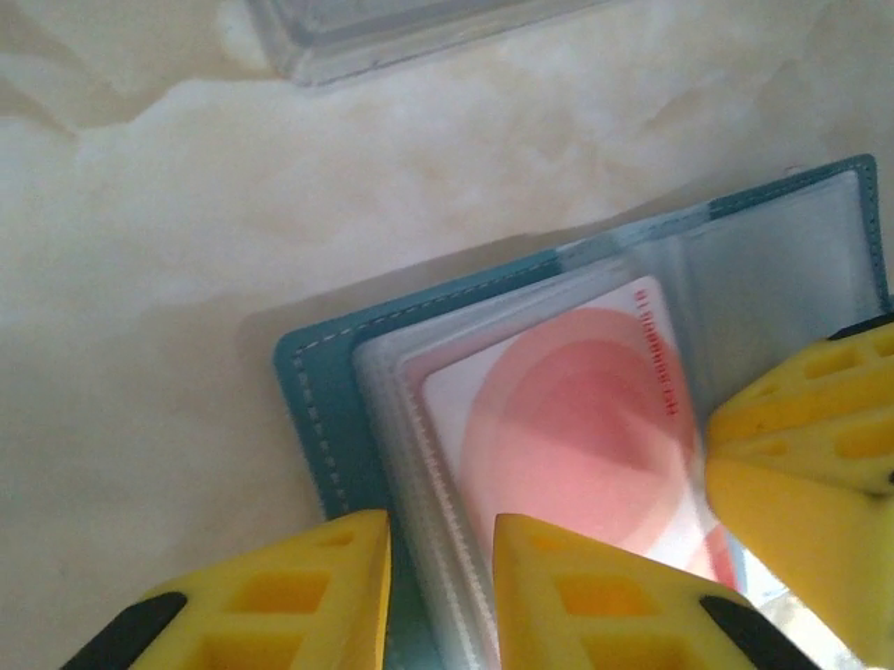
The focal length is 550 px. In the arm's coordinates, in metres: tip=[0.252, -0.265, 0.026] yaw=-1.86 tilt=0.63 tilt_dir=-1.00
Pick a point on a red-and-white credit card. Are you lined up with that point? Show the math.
Red-and-white credit card: at (573, 419)
Where the gripper would land if lowered straight down: (438, 537)
Error right in the image: about 0.025 m
Error up in the image: about 0.020 m
Image right, in the arm's axes = (cos(yaw), sin(yaw)) = (cos(-1.86), sin(-1.86)) = (-0.285, -0.958)
Image up, in the arm's axes = (-sin(yaw), cos(yaw)) = (0.958, -0.285)
Move = error right * image right + error up * image up = 0.025 * (-0.285, -0.958) + 0.020 * (0.958, -0.285) = (0.012, -0.030) m
New position = tip + move = (0.252, -0.265) + (0.012, -0.030) = (0.264, -0.295) m
Length of the move = sqrt(0.012^2 + (-0.030)^2) = 0.032 m
Lined up (within 0.02 m)? 0.032 >= 0.02, so no
